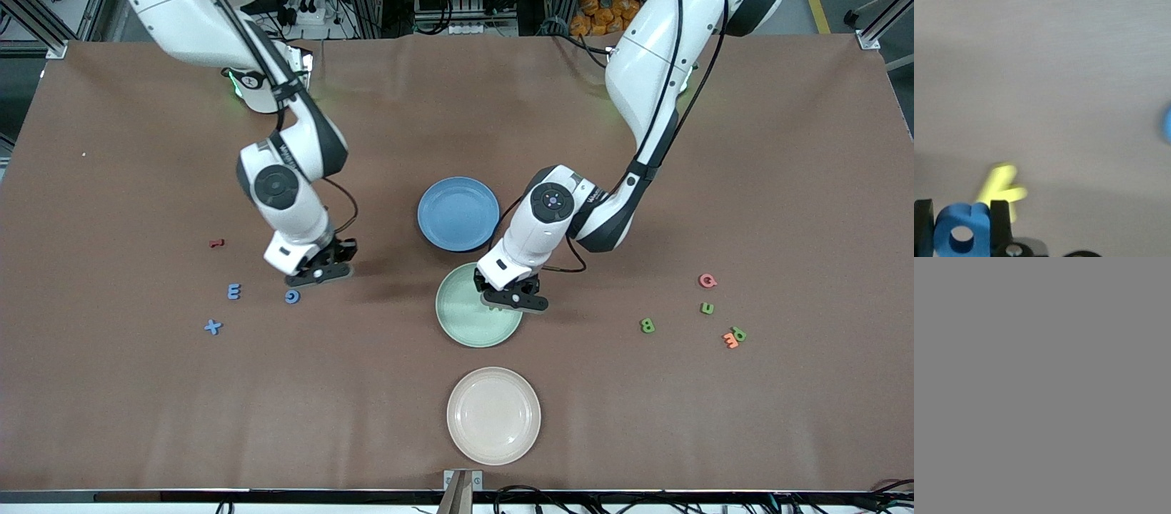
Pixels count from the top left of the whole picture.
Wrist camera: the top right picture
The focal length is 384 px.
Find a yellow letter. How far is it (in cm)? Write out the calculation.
Pixel: (1001, 188)
Opposite edges: (985, 178), (1024, 198)
Apparent span = sqrt((1024 - 985)**2 + (198 - 178)**2) = 44 px
True span ~ 2.8 cm
Distance = focal length * true span / apparent span = 384 * 2.8 / 44 = 24.4 cm
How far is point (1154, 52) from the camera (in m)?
0.231
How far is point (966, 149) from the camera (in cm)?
23.4
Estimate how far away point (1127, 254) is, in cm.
24.6
